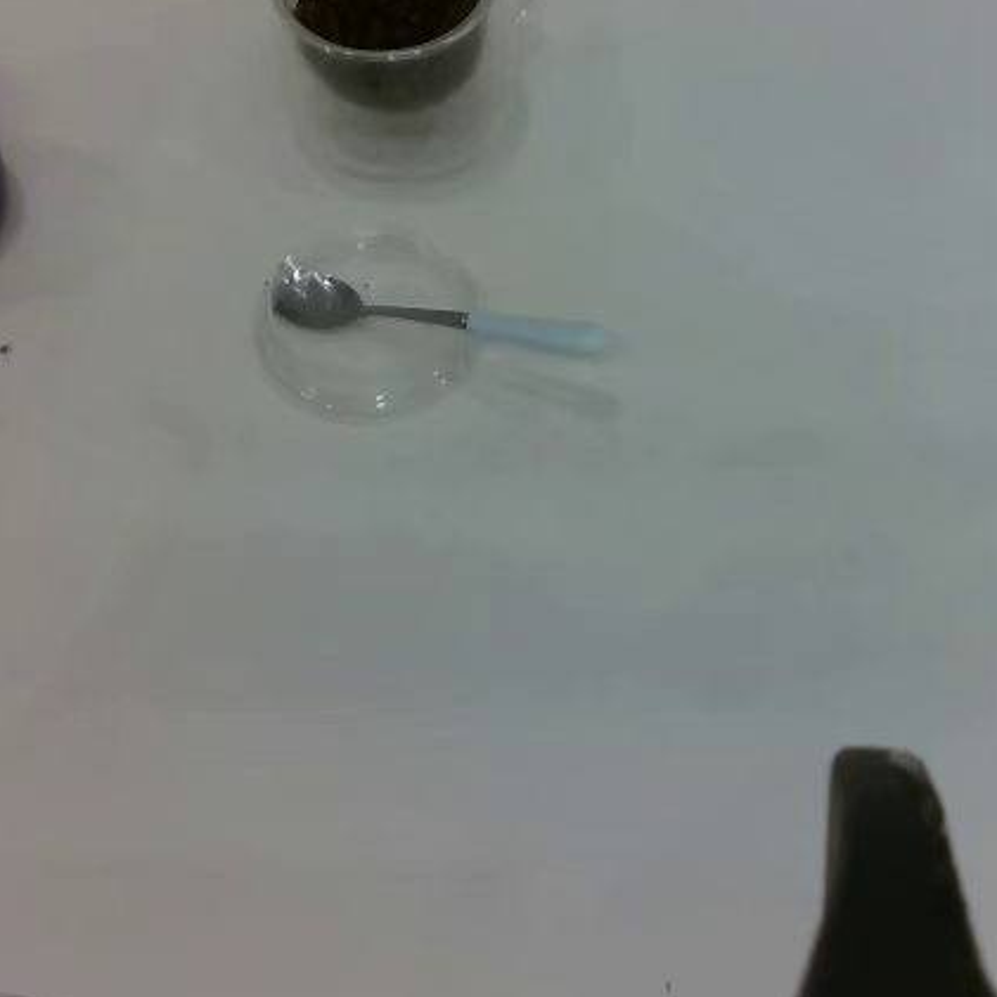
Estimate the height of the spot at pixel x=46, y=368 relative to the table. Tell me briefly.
Its height is 0.000 metres.
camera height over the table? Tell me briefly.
It's 0.458 metres up.
